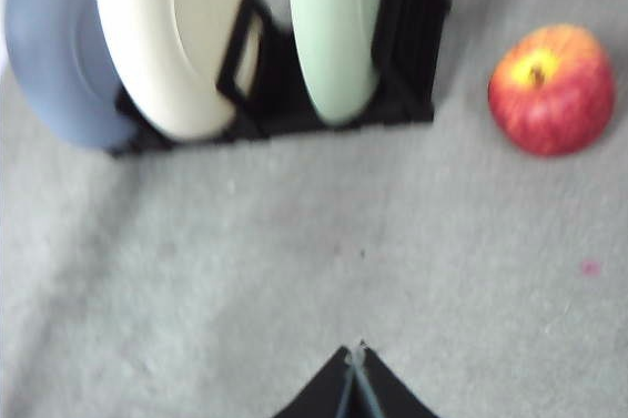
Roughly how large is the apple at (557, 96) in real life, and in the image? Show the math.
Real size ~ 7.6 cm
Opposite edges: (517, 43), (593, 142)
Size in the image = sqrt((593 - 517)**2 + (142 - 43)**2) = 125 px
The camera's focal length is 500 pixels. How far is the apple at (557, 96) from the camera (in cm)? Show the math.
Depth = focal length * real size / size in the image = 500 * 7.6 / 125 = 30.4 cm
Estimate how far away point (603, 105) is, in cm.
28.8
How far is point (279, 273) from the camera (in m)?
0.422
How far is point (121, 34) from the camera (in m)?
0.334
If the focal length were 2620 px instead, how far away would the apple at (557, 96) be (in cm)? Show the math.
Depth = focal length * real size / size in the image = 2620 * 7.6 / 125 = 159.3 cm
